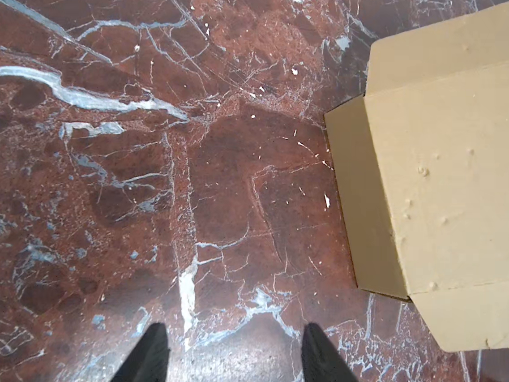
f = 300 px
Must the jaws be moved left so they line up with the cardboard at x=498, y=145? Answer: No
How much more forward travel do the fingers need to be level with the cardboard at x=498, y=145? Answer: That'd be 118 millimetres.
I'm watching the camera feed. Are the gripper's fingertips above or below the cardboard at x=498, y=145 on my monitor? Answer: In the shot, the gripper's fingertips are below the cardboard at x=498, y=145.
